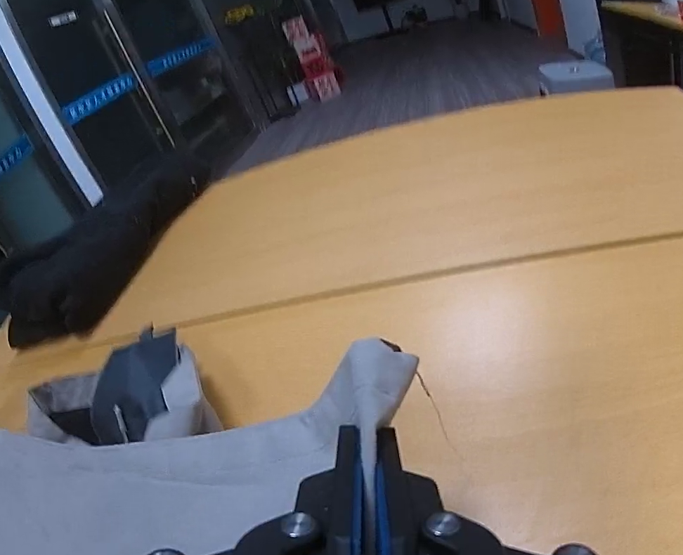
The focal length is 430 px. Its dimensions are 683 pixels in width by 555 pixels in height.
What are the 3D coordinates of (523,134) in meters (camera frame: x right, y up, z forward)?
(0.225, 0.186, 0.488)

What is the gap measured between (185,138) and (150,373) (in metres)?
3.183

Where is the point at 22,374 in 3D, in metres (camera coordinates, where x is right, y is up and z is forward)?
(-0.491, -0.131, 0.510)

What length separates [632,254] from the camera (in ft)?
0.889

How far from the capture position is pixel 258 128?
162.95 inches

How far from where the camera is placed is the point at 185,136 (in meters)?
3.078

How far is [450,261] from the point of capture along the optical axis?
340 mm

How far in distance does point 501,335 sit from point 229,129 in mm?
3839

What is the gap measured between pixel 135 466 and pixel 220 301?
22.5 cm

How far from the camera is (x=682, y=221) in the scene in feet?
0.900

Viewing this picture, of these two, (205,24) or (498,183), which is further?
(205,24)

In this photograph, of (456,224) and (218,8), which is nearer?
(456,224)

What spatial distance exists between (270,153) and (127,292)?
10.459 feet

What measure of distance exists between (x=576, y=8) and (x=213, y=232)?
4017 millimetres

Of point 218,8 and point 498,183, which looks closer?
point 498,183

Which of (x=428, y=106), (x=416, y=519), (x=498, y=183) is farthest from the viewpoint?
(x=428, y=106)

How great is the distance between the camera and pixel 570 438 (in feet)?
0.622

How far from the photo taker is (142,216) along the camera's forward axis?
62.3 cm

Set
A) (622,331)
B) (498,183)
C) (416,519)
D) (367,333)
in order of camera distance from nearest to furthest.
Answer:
1. (416,519)
2. (622,331)
3. (367,333)
4. (498,183)

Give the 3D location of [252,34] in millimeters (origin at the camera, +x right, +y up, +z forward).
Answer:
(-962, 2607, 3982)

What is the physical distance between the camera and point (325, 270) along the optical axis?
39.5cm

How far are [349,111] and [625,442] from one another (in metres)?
3.913

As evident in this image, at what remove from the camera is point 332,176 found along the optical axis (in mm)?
570
